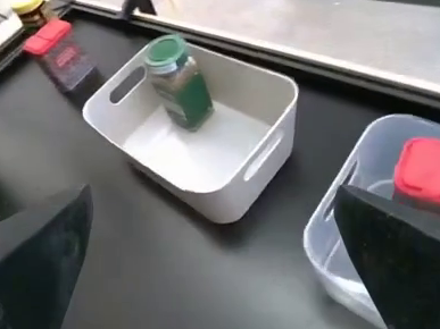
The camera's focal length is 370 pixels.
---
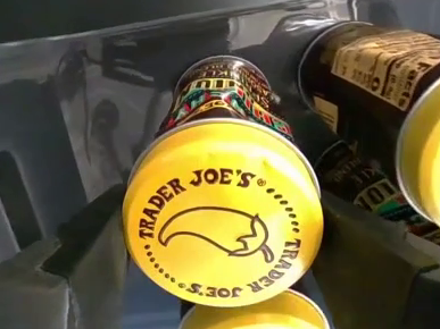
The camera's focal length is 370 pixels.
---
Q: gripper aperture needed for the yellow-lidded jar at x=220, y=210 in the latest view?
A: Around 0.046 m across.
